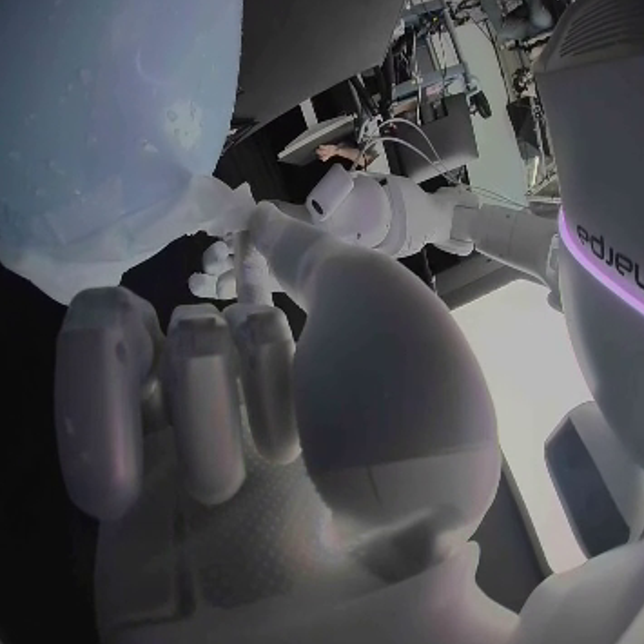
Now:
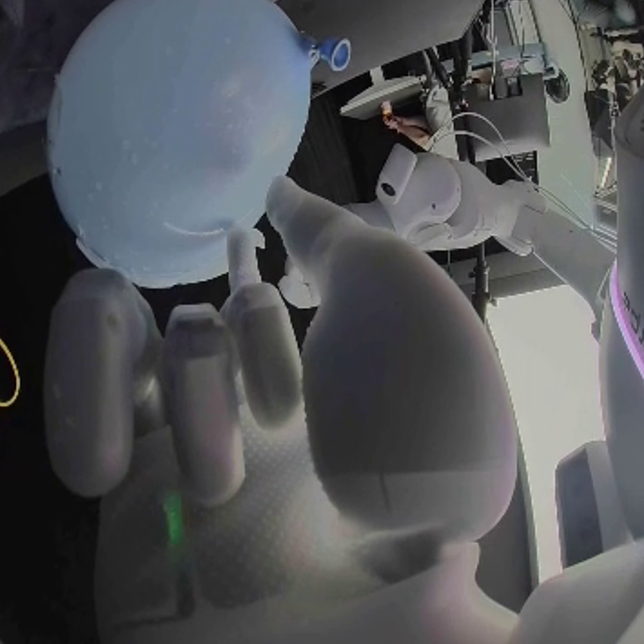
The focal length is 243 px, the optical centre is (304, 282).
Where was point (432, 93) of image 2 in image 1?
[364, 128]
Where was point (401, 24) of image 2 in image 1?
[323, 49]
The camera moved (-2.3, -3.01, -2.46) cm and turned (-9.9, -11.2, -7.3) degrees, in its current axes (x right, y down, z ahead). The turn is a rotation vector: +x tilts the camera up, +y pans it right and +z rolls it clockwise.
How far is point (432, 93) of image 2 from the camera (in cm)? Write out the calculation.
Match in image 1: (364, 128)
Lens distortion: too large to triangulate
Depth by eye ≈ 111.5 cm
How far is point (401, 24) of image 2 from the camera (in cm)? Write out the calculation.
Match in image 1: (323, 49)
Lens distortion: too large to triangulate
Depth by eye ≈ 31.5 cm
